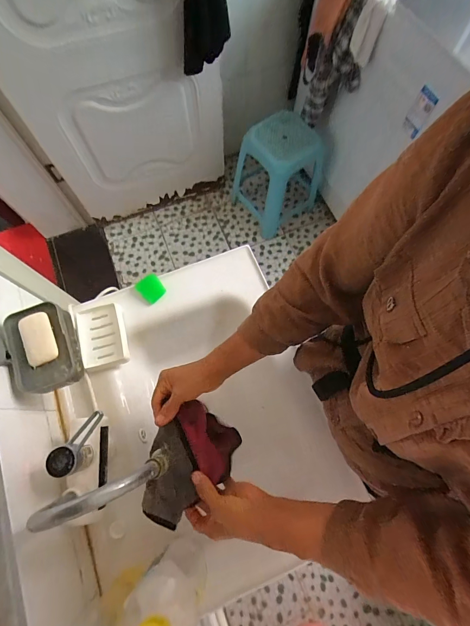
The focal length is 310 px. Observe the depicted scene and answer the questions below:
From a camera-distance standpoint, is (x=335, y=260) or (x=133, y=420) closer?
(x=335, y=260)

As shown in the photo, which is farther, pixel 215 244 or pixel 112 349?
pixel 215 244

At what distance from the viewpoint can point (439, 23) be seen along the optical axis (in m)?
0.98

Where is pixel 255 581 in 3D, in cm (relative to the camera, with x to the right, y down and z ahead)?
(3.4, 44.7, 51.5)

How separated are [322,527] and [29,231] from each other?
2.00m

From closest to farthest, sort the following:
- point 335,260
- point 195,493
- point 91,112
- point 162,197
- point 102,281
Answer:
point 335,260
point 195,493
point 91,112
point 162,197
point 102,281

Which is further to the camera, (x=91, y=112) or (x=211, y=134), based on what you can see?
(x=211, y=134)

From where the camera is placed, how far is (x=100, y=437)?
50.0cm

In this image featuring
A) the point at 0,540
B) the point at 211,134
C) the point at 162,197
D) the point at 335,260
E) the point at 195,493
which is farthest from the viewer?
the point at 162,197

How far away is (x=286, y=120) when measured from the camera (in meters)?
1.33

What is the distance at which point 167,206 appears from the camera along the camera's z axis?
1.65m

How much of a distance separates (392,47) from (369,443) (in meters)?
1.23

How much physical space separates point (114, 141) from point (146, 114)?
0.580 feet

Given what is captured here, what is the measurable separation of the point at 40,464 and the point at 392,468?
0.50 meters

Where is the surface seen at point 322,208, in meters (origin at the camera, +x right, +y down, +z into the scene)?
(0.468, -0.561, 1.655)

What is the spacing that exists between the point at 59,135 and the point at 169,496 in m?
1.35

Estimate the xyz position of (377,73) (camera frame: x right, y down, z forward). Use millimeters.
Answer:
(495, -833, 1077)

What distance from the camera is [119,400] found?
62.2cm

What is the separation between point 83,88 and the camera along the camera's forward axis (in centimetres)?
108.6

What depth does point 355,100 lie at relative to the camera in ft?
3.77

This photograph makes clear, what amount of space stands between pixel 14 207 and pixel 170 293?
1.29 meters

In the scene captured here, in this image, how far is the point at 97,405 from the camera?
1.965 ft

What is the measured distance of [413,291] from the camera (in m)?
0.27
